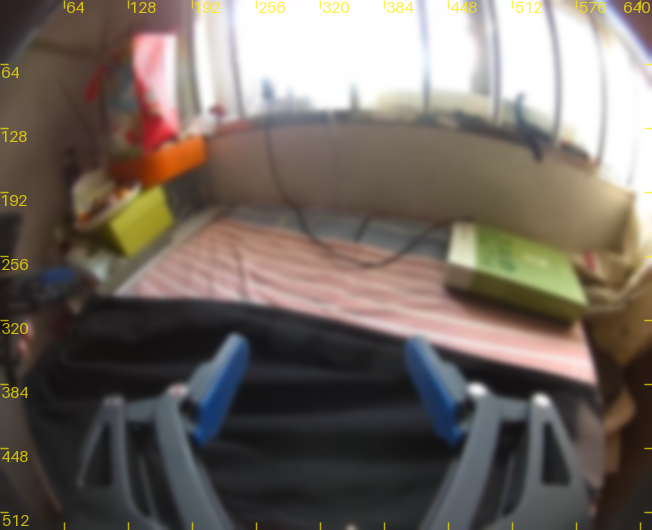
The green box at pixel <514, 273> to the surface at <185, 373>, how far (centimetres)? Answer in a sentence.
The vector from the green box at pixel <514, 273> to the surface at <185, 373> has a length of 41.3 centimetres.
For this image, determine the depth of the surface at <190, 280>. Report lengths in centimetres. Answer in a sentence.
Looking through the camera, the surface at <190, 280> is about 37.4 centimetres away.
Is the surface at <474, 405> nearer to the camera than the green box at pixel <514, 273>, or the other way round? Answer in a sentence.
Out of the green box at pixel <514, 273> and the surface at <474, 405>, closest to the camera is the surface at <474, 405>.
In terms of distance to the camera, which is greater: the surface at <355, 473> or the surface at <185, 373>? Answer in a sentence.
Given the surface at <355, 473> and the surface at <185, 373>, the farther one from the lens is the surface at <185, 373>.
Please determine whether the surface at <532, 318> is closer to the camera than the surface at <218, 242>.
Yes
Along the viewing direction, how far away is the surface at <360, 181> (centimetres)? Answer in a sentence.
The camera sees the surface at <360, 181> at a depth of 49.6 centimetres.
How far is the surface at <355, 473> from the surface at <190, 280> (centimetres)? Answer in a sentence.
The actual distance between the surface at <355, 473> and the surface at <190, 280> is close to 36.3 centimetres.
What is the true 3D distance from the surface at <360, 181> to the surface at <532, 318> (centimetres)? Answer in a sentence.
The real-world distance between the surface at <360, 181> and the surface at <532, 318> is approximately 41.1 centimetres.
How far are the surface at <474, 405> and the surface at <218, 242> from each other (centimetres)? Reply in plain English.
Straight-line distance, the surface at <474, 405> to the surface at <218, 242>: 48.7 centimetres.
